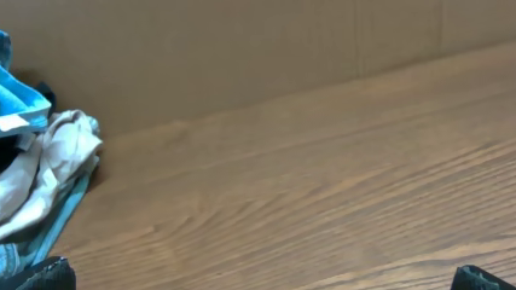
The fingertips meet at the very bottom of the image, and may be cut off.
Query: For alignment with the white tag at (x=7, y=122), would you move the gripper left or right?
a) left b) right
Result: a)
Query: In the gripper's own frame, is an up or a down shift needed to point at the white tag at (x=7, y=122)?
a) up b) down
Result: b)
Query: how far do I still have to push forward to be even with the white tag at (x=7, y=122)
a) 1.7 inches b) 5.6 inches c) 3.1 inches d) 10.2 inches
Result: d)
